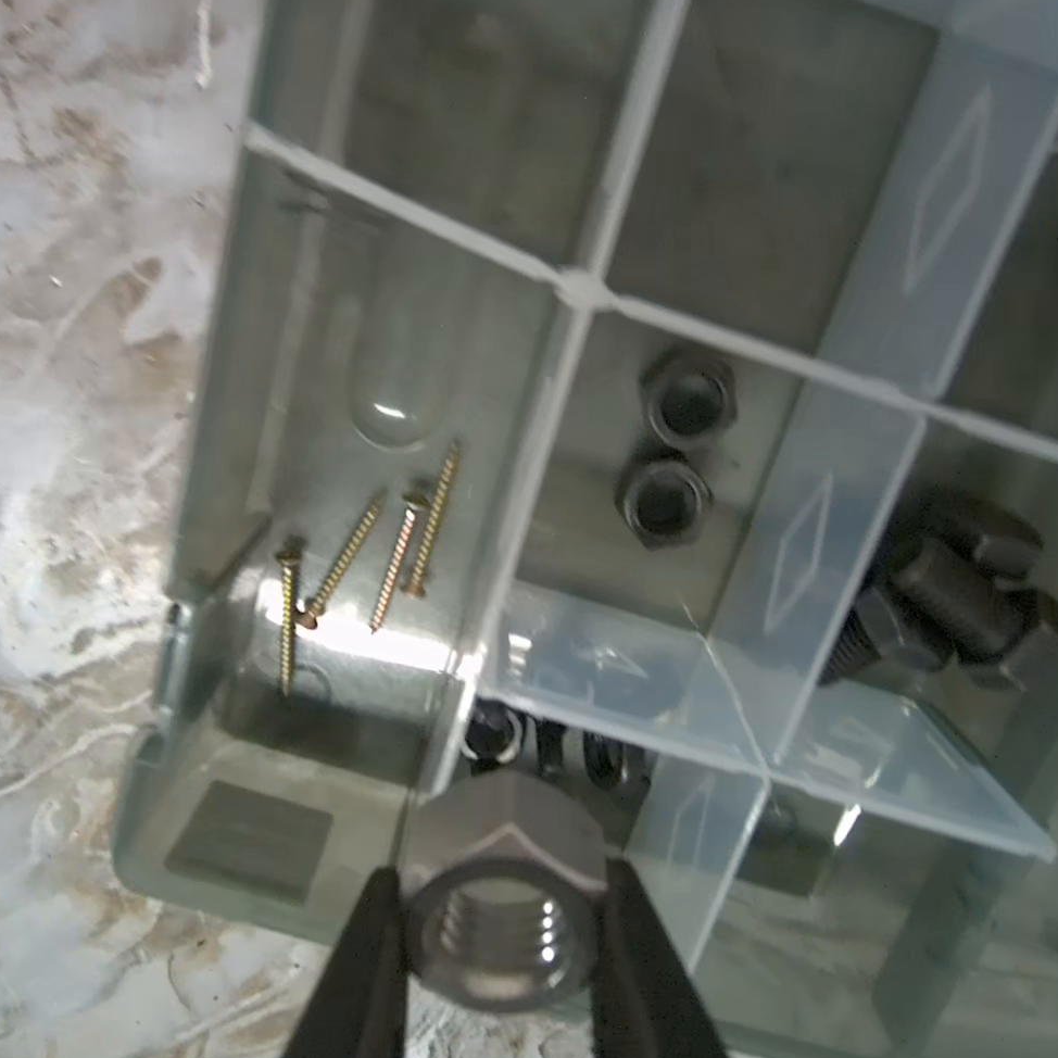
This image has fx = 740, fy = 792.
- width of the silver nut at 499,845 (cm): 2.3
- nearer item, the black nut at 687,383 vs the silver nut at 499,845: silver nut
